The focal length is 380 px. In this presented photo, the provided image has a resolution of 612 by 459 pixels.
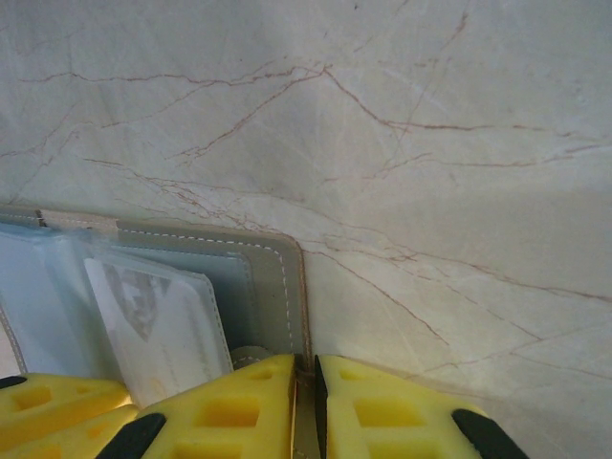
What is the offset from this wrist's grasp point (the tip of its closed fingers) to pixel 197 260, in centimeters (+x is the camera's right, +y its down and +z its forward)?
(-2.8, -2.7, 0.3)

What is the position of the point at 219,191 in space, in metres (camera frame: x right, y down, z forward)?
(-0.020, -0.009, 0.091)

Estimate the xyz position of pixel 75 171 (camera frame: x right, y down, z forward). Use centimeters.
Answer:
(-7.2, -1.9, 11.8)

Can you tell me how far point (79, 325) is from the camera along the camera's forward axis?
12.9 centimetres

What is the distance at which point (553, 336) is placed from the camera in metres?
0.065

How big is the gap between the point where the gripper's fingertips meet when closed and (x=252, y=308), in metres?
0.021

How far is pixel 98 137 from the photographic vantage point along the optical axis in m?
0.107

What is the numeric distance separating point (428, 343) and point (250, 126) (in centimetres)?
5.9

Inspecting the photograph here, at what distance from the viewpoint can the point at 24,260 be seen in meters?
0.128

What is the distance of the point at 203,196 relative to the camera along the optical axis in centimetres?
9.4

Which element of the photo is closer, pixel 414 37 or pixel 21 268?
pixel 414 37

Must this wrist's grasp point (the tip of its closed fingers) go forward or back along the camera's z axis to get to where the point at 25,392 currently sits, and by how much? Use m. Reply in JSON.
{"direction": "forward", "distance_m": 0.028}

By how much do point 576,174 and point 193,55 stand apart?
3.00 inches

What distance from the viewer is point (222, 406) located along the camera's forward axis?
2.80 inches

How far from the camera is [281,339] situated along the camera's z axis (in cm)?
9.3

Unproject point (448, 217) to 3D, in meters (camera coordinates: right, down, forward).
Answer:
(0.026, -0.002, 0.067)

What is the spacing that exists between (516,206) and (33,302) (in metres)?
0.157

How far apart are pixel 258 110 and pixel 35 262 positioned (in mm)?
98

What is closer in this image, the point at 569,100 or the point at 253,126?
the point at 569,100

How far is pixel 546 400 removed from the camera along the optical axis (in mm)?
69

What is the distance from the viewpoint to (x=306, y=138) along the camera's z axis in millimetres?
75

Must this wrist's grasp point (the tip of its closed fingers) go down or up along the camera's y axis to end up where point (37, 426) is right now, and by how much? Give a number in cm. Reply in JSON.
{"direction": "down", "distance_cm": 2.3}

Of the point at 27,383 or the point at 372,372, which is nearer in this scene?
the point at 372,372

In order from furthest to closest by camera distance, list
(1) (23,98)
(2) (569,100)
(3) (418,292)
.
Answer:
(1) (23,98) > (3) (418,292) > (2) (569,100)

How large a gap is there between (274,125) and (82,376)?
126 mm

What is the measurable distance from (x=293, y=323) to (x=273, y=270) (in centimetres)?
1.4

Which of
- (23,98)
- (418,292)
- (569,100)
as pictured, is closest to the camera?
(569,100)
